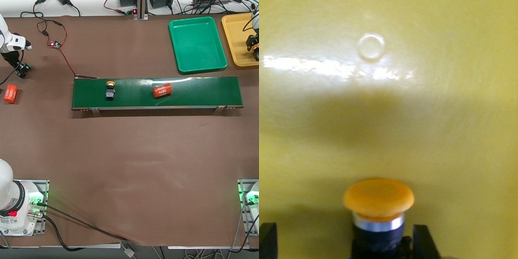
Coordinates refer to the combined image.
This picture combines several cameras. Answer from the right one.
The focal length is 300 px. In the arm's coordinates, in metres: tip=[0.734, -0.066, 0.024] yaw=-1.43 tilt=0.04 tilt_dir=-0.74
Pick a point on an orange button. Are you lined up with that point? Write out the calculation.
Orange button: at (379, 200)
Going straight down, the gripper lands at: (347, 222)
Offset right in the image: about 0.018 m
Offset up in the image: about 0.022 m
Image right, in the arm's axes = (cos(yaw), sin(yaw)) = (cos(-1.43), sin(-1.43)) = (0.140, -0.990)
Image up, in the arm's axes = (-sin(yaw), cos(yaw)) = (0.990, 0.140)
Move = offset right * image right + offset up * image up = 0.018 * (0.140, -0.990) + 0.022 * (0.990, 0.140) = (0.024, -0.015) m
New position = tip + move = (0.734, -0.066) + (0.024, -0.015) = (0.758, -0.081) m
Distance to move = sqrt(0.024^2 + (-0.015)^2) = 0.028 m
Lined up (within 0.02 m)? 0.028 >= 0.02, so no
